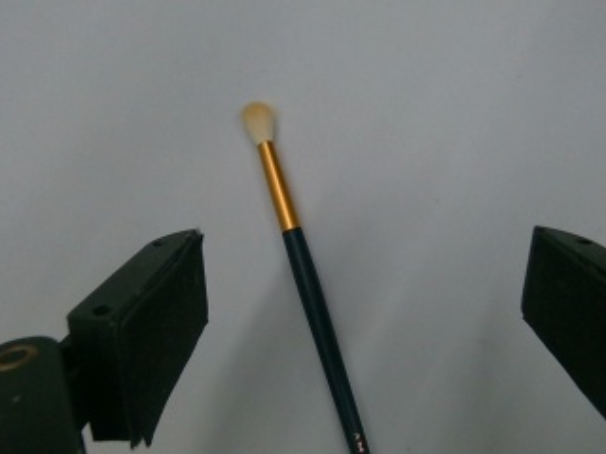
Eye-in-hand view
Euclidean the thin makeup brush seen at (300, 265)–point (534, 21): 13.8 centimeters
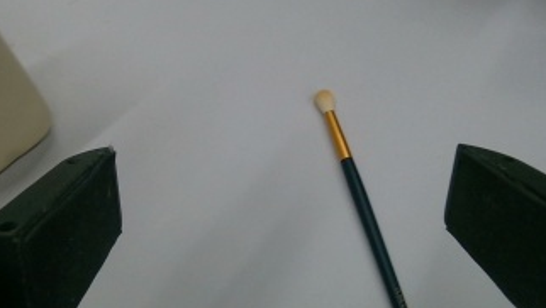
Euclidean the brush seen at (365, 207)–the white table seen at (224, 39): 16.0 centimeters
